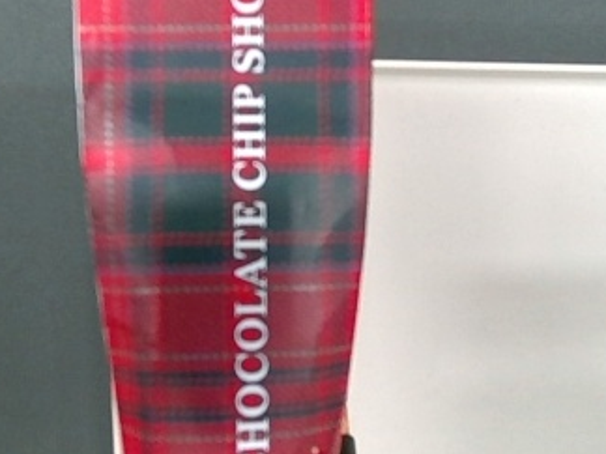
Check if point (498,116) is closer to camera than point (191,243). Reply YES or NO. NO
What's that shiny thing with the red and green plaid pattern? It's a package whose visible lettering suggests chocolate chip shortbread, though the words are cut off.
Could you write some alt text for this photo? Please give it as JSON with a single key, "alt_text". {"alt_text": "A glossy red tartan package with white lettering running up it, in front of a dark grey surface and a plain white panel."}
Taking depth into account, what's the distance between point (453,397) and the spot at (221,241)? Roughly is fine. Just about 28 cm.
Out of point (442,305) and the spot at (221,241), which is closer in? The closer one is the spot at (221,241).
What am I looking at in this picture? It's a close-up of a red tartan food package with vertical white lettering, with a dark grey surface and a white panel behind it.
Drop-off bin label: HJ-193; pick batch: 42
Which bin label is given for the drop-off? Bin HJ-193
